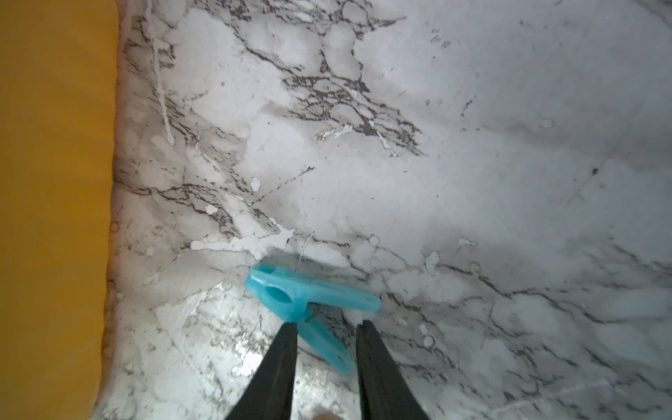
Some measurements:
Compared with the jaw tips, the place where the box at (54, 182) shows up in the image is higher.
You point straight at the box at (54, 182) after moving 3.7 in to the left and 2.3 in up.
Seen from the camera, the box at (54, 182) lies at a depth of 3.1 in.
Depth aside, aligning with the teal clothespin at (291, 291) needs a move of 0.6 in to the left and 0.6 in up.
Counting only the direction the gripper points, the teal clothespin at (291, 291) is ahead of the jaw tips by 0.4 in.
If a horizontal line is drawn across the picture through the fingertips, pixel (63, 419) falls below it.
